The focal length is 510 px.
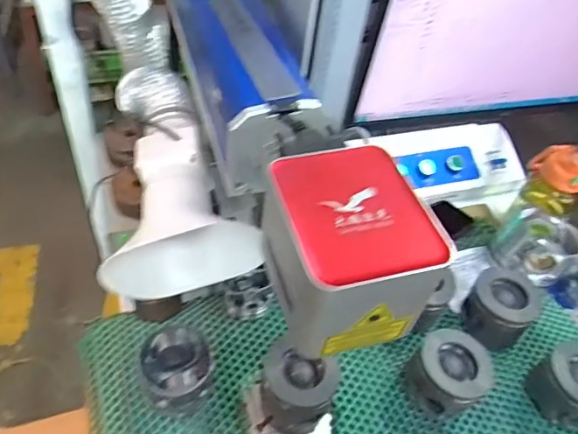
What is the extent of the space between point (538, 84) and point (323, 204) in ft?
3.004

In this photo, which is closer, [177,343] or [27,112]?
[177,343]

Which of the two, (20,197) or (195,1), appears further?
(20,197)

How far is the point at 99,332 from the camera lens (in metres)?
0.713

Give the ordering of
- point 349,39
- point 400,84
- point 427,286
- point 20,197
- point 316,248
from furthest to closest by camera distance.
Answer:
point 20,197, point 400,84, point 427,286, point 349,39, point 316,248

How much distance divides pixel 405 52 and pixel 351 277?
117.2 cm

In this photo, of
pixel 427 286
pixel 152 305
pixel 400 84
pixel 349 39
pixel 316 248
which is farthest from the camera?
pixel 400 84

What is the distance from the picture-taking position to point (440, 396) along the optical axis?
661 millimetres

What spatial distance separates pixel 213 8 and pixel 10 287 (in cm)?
136.7

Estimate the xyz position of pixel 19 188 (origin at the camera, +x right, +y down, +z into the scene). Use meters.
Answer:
(-1.104, -0.116, 2.005)

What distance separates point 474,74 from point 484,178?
0.348 metres

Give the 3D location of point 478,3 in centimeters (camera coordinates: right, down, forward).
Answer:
(41.4, -46.9, 112.0)

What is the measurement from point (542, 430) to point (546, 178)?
0.416m

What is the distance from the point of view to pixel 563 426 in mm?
708

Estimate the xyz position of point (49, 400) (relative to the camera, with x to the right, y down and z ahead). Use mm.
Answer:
(-727, 555, 1524)

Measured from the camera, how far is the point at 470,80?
1.249m

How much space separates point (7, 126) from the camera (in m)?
2.041

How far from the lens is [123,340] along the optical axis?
704 millimetres

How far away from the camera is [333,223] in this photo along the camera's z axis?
0.355 m

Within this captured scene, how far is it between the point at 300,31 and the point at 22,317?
141.7 centimetres

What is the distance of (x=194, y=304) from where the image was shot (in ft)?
2.456

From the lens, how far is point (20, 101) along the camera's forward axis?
2045 millimetres
